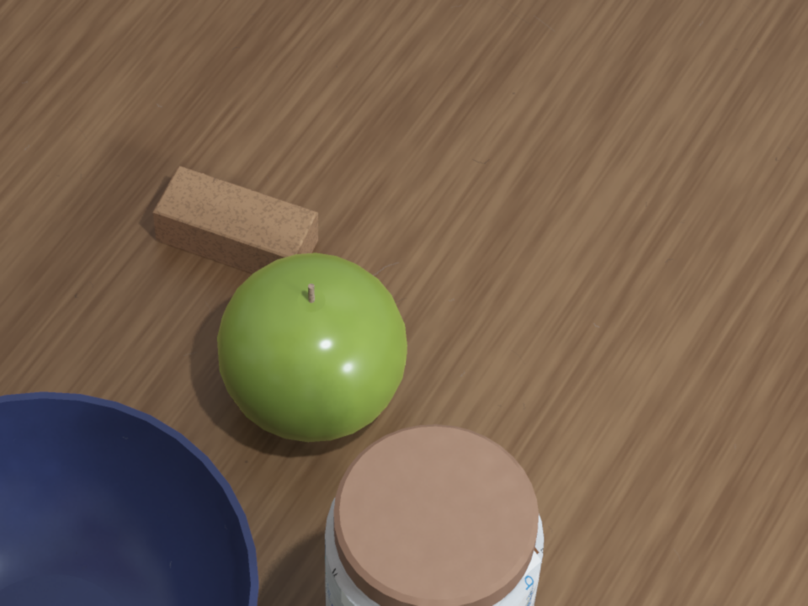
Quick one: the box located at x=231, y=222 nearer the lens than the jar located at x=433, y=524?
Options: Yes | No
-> No
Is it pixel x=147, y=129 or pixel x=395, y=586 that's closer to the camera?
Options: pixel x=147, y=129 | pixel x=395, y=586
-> pixel x=395, y=586
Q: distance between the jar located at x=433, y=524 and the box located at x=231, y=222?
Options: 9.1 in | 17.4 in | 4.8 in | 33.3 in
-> 9.1 in
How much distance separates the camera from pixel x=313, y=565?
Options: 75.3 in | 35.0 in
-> 35.0 in
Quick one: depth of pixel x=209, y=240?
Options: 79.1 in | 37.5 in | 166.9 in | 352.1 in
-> 37.5 in
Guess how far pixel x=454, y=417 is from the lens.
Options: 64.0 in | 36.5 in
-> 36.5 in
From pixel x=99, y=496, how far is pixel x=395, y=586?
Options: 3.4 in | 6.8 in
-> 6.8 in
